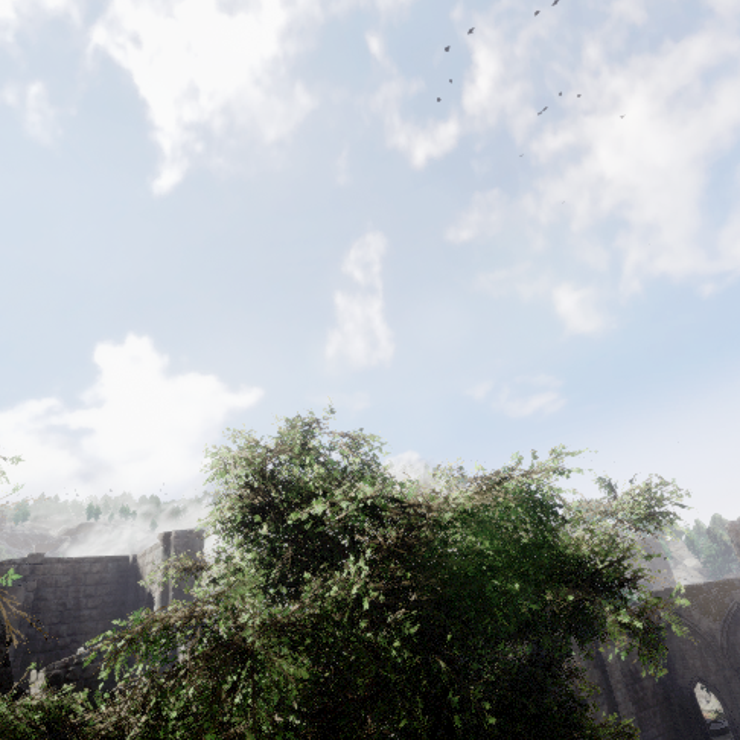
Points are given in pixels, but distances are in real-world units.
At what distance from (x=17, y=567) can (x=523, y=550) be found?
22.1 m

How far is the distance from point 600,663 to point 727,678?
332 inches

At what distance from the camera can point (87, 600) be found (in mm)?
22356

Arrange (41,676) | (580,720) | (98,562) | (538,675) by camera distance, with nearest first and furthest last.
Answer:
(538,675) → (580,720) → (41,676) → (98,562)

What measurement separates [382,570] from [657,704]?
36891 mm

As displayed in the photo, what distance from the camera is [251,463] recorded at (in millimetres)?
8886

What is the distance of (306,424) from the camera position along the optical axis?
36.7ft

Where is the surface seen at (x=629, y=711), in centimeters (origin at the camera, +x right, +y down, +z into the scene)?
(1610, 2110, 3123)

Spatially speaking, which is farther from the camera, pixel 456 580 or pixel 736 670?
pixel 736 670

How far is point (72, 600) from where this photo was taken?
866 inches

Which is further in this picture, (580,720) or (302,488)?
(580,720)

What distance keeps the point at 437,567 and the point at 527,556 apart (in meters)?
1.80

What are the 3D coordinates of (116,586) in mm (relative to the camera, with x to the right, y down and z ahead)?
(-11662, 9952, 23288)

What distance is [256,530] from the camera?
8.77 metres

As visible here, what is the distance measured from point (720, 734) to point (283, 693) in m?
47.7

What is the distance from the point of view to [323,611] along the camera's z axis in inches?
266

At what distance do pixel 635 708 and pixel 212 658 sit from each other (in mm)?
36744

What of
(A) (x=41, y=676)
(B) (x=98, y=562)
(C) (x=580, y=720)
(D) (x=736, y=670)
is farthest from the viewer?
(D) (x=736, y=670)

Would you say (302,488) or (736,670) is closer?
(302,488)

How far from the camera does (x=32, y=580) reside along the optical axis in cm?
2135

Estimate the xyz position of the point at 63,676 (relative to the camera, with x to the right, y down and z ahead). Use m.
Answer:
(-7.86, 7.84, 13.13)

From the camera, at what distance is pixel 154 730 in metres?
7.63

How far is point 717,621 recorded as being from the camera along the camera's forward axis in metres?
33.5
